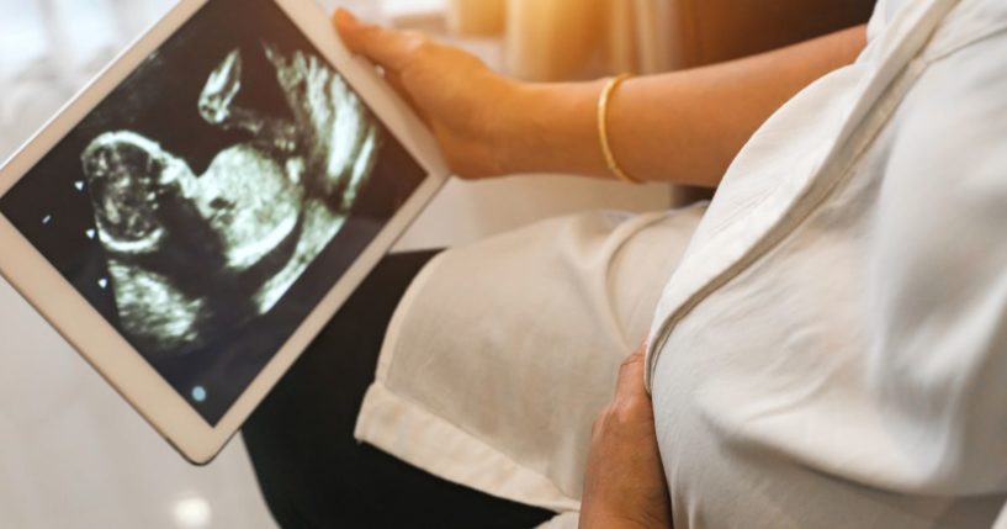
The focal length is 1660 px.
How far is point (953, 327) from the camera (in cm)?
69.0
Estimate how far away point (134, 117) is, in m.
0.944
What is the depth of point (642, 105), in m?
1.035
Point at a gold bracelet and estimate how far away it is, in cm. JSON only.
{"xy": [605, 127], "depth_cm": 105.4}
